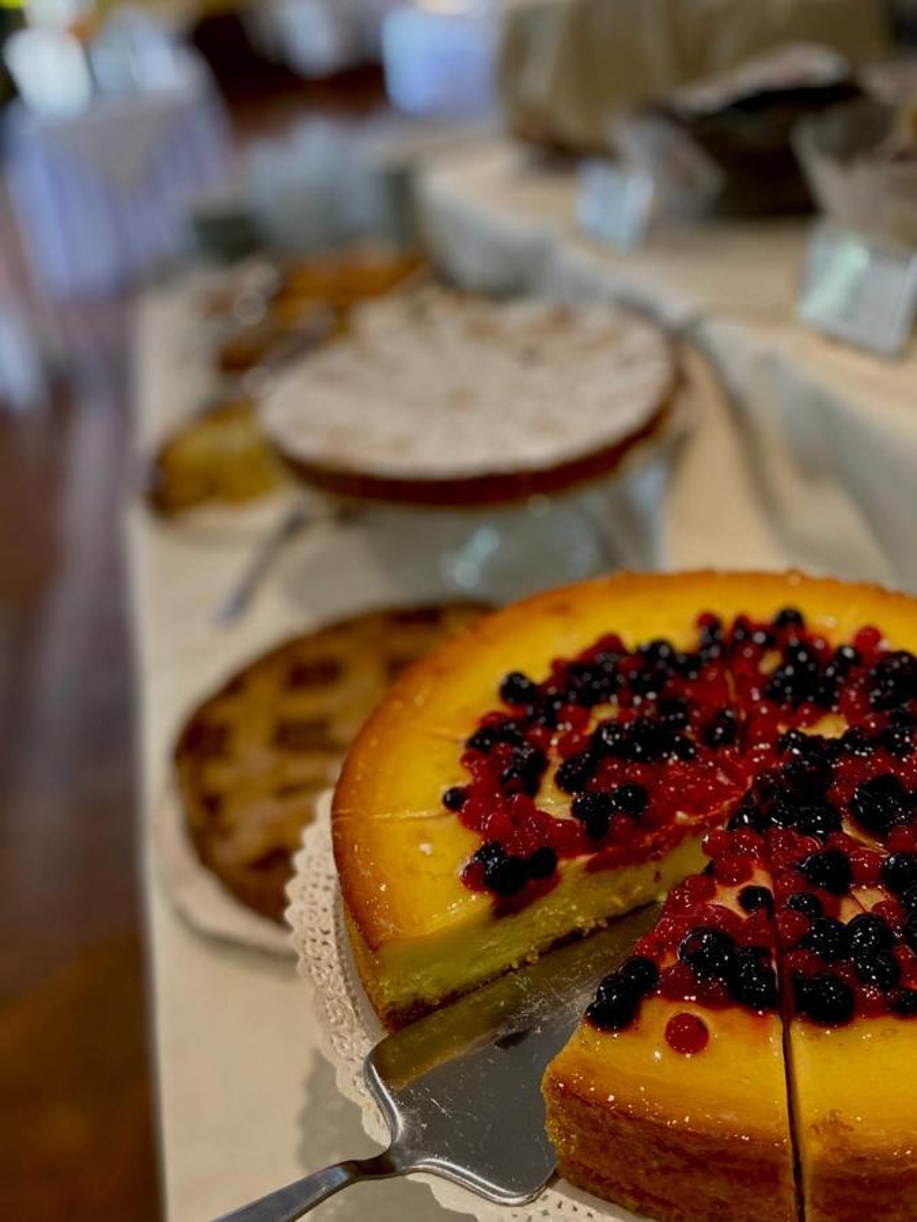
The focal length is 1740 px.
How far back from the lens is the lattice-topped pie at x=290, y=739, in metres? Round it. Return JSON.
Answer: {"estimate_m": 1.12}
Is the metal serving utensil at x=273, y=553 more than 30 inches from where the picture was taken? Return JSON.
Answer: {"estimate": true}
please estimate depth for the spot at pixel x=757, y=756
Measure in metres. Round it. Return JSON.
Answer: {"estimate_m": 0.85}
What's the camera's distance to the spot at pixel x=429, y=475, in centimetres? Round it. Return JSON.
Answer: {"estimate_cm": 114}
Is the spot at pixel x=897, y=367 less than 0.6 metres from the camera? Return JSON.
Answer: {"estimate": false}
